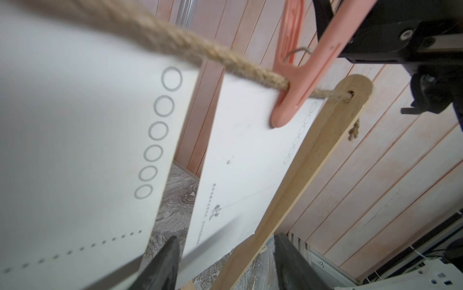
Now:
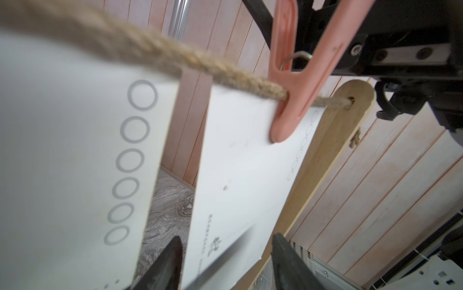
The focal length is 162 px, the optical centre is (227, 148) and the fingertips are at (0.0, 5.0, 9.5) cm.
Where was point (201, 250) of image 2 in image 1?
[204, 214]
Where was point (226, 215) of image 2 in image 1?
[227, 186]
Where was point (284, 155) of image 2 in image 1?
[281, 141]
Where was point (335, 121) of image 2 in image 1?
[334, 113]
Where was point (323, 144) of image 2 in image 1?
[322, 135]
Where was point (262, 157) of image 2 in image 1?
[262, 140]
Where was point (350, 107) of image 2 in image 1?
[349, 100]
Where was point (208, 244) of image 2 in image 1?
[210, 209]
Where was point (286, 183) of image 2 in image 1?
[282, 167]
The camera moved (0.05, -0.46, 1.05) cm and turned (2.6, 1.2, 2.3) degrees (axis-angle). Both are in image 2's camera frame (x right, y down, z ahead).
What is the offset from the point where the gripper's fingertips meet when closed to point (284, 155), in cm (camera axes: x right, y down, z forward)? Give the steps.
In image 1: (281, 141)
Lens distortion: small
With the camera's turn undone = (281, 141) rotated by (-2.6, -1.2, -2.3) degrees = (277, 146)
Disparity in y = 146 - 155 = -9 px, too small to triangulate
Depth ~ 9.6 cm
Right of the camera = (x - centre x) * depth / focal length = (284 - 227) * 9.6 / 162 = 3.4 cm
Down from the camera = (y - centre y) * depth / focal length = (155 - 148) * 9.6 / 162 = 0.4 cm
Offset = (right, down, depth) - fingertips = (3.4, 0.4, 9.6) - (0.0, 5.0, 9.5) = (3.4, -4.6, 0.1) cm
Is that point where the fingertips would close? no
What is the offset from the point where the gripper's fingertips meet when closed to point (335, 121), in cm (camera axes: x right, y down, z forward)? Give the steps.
In image 1: (334, 113)
Lens distortion: small
With the camera's turn undone = (334, 113) rotated by (-2.6, -1.2, -2.3) degrees = (327, 117)
Disparity in x = 327 - 335 = -8 px, too small to triangulate
Depth ~ 12.5 cm
Right of the camera ~ 8.4 cm
Down from the camera ~ -1.9 cm
Offset = (right, down, depth) - fingertips = (8.4, -1.9, 12.5) - (0.0, 5.0, 9.5) = (8.4, -6.9, 3.0) cm
Is that point where the fingertips would close? no
